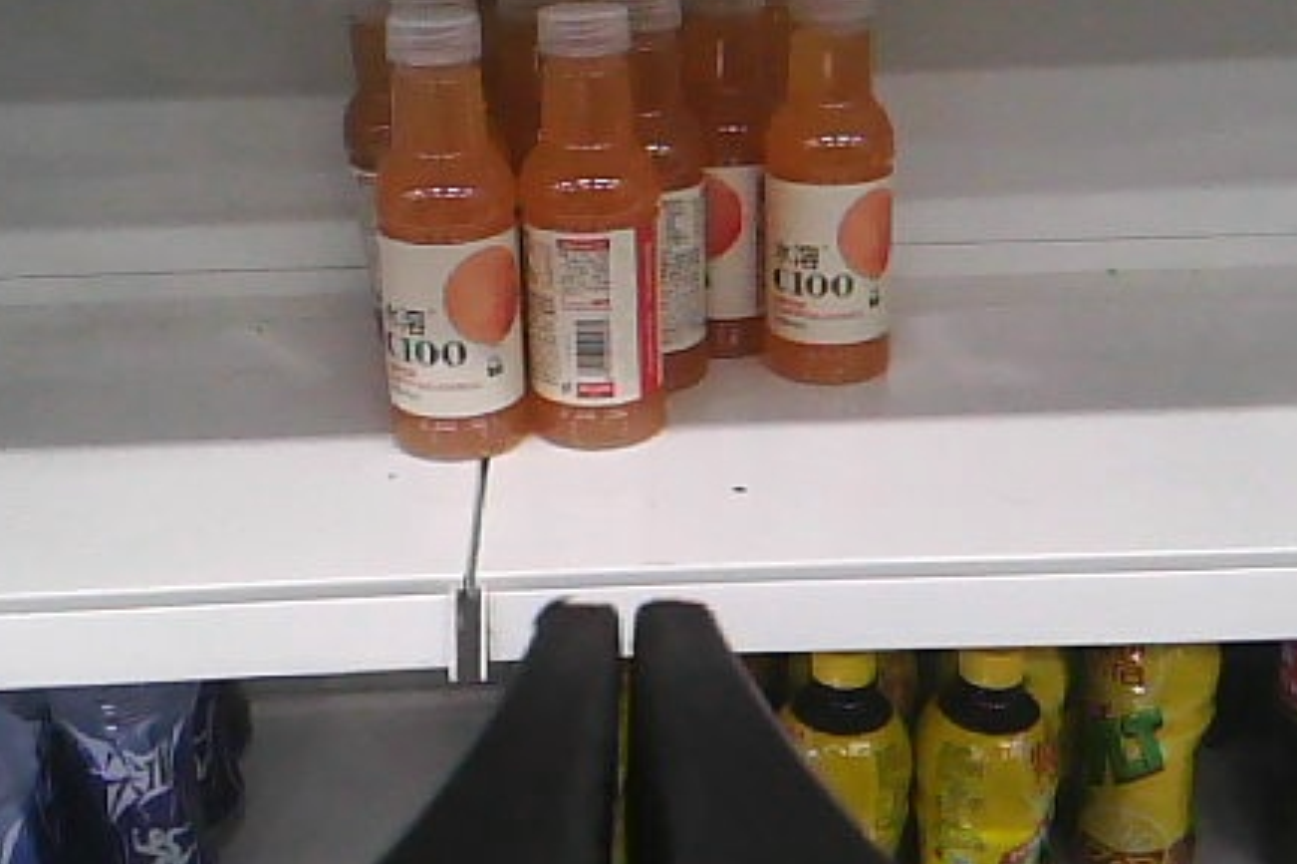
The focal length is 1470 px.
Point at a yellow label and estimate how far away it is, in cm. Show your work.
Position in the image: (981, 805)
Edge pixels: (923, 830), (1042, 841)
Apparent size = √((1042 − 923)² + (841 − 830)²) = 120 px
Real size ≈ 5.5 cm
Depth = focal length × real size / apparent size = 1470 × 5.5 / 120 = 67.4 cm
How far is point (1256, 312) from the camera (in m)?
0.814
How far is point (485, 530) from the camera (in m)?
0.612
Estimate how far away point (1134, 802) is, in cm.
78.5
